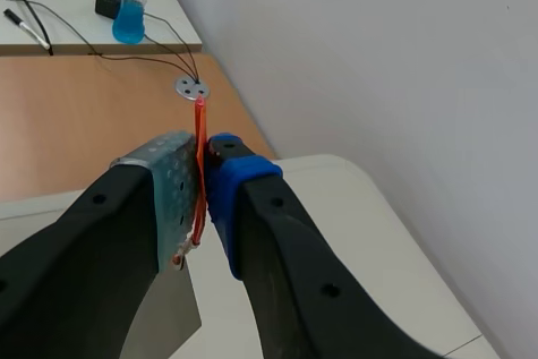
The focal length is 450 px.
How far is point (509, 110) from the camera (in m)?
0.514
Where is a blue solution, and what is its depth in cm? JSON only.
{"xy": [128, 28], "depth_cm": 96.8}
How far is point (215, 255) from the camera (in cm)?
46.0
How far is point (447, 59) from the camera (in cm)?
56.8
